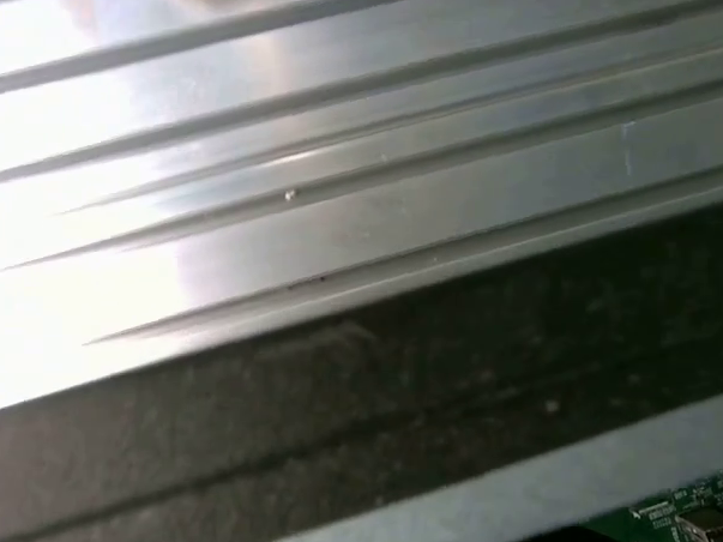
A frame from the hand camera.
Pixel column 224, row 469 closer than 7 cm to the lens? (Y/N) Y
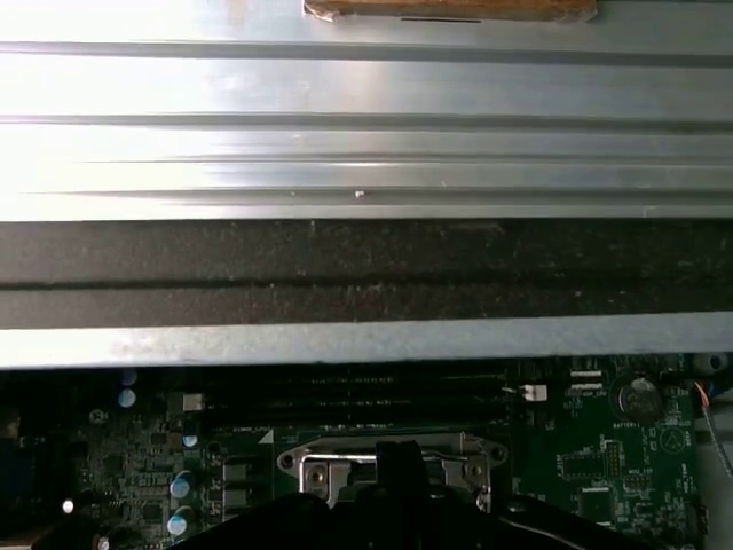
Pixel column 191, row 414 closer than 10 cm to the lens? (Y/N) N
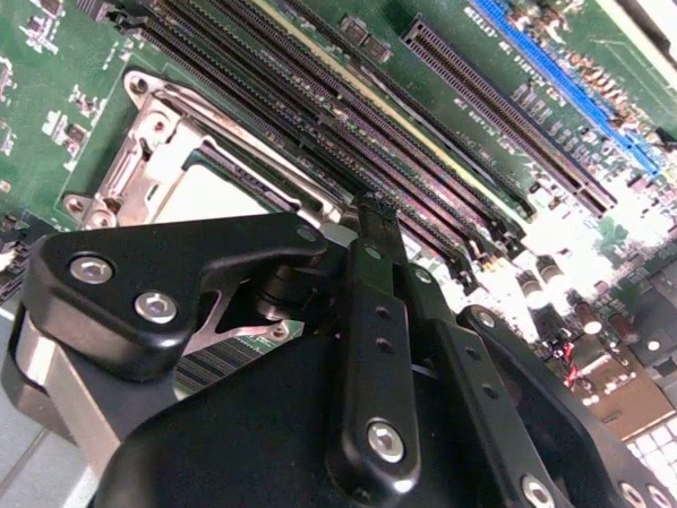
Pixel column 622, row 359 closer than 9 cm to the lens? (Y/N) N
